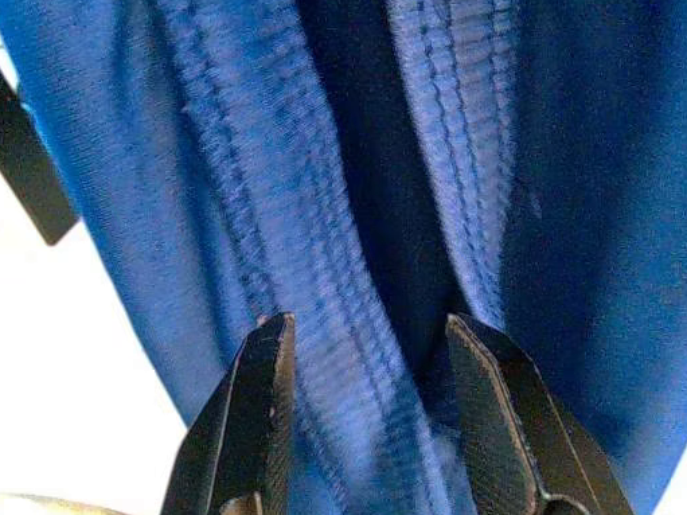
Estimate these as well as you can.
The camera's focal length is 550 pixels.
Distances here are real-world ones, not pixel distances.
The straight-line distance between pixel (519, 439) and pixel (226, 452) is 4.0cm.
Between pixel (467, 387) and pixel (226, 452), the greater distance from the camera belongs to pixel (467, 387).
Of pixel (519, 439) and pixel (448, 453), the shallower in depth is pixel (519, 439).
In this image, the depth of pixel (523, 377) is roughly 8.4cm.
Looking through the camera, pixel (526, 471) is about 7.0cm away.
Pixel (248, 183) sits 9.6cm from the camera.
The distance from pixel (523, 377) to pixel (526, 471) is 1.7cm.
